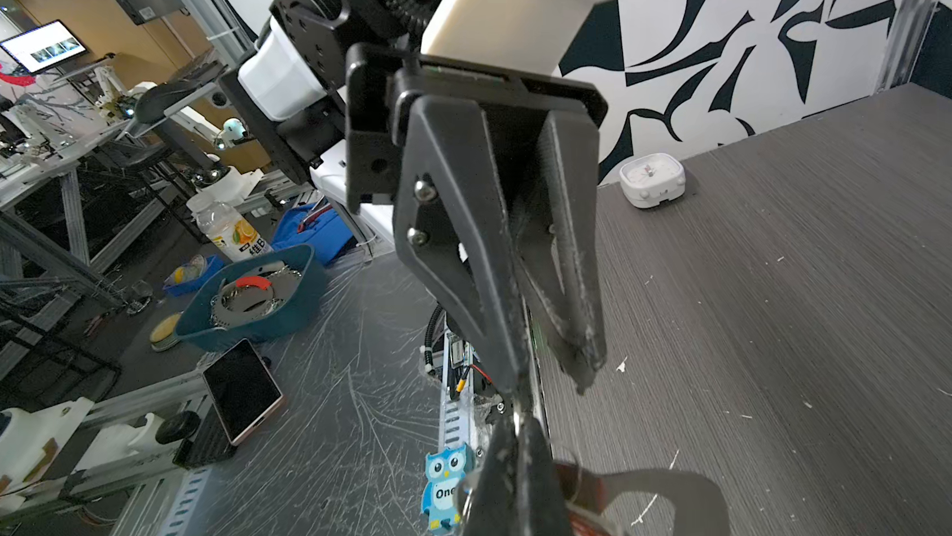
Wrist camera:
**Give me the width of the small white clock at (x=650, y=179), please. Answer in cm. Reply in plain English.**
The physical width of the small white clock at (x=650, y=179) comes out to 9.9 cm.

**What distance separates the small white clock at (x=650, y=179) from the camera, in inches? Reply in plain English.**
The small white clock at (x=650, y=179) has a depth from the camera of 23.9 in.

